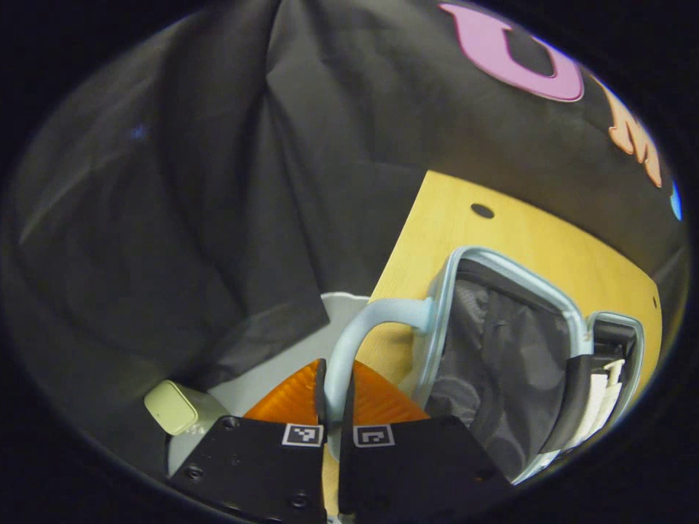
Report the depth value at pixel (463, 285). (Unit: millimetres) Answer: 231 millimetres
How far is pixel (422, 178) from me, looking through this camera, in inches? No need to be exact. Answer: 22 inches
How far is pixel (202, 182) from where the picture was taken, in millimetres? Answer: 379 millimetres
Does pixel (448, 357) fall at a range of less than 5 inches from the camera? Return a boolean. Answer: False
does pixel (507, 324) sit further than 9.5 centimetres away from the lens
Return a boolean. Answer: True
